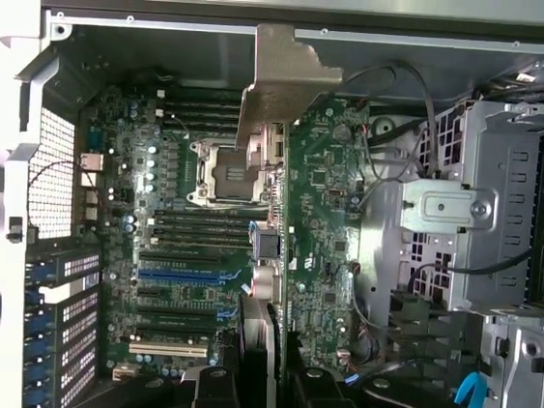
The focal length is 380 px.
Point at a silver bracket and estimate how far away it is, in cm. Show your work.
Position in the image: (436, 207)
Edge pixels: (401, 204), (493, 211)
Span in the image = √((493 - 401)² + (211 - 204)²) = 92 px
Physical span ≈ 8.6 cm
Distance from the camera = focal length × physical span / span in the image = 380 × 8.6 / 92 = 35.5 cm
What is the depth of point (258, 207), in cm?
42.0
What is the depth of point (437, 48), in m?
0.281
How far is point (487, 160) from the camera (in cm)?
34.2
